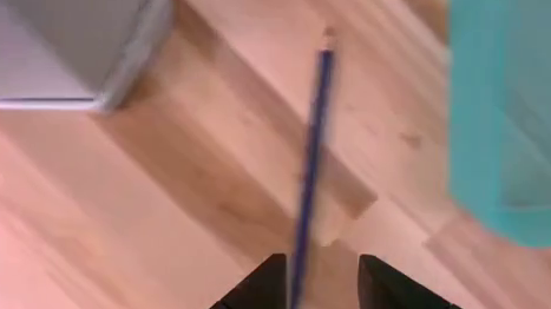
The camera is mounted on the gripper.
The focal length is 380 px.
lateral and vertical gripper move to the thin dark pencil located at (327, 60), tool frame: 1 cm right and 6 cm up
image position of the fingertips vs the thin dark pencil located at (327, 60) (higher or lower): lower
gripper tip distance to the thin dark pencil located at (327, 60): 15 cm
